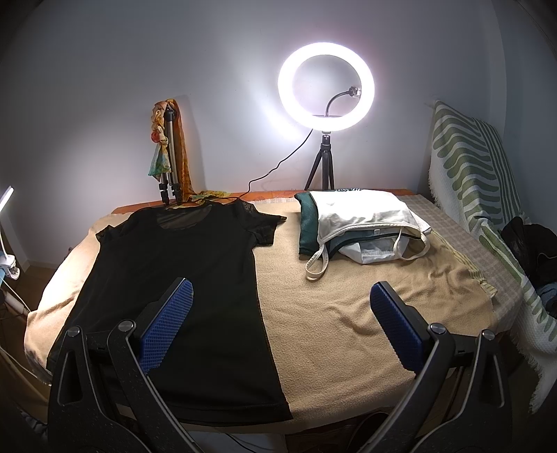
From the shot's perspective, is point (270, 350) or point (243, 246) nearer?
point (270, 350)

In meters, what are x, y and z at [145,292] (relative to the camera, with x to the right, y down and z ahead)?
(-0.229, 0.124, 0.299)

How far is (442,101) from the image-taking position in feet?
1.883

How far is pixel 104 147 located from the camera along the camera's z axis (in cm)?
52.3

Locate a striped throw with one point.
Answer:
[480,181]

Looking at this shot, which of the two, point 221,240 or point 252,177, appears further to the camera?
point 252,177

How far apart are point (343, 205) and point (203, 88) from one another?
1.628 ft

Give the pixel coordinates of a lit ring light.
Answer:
(327, 87)

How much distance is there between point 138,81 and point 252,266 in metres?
0.637

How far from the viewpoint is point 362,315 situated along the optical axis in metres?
0.275

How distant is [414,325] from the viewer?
0.065 metres

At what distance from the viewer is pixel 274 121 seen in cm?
57.8

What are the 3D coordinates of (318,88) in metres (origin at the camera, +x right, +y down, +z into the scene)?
(0.106, -0.361, 0.507)

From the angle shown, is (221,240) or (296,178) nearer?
(221,240)

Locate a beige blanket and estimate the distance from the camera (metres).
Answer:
[347, 307], 0.291 metres

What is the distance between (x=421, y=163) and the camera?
710 mm

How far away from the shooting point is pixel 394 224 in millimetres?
392

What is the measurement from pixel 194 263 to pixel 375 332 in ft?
1.068

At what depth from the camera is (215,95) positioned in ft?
1.699

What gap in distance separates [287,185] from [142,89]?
0.569 m
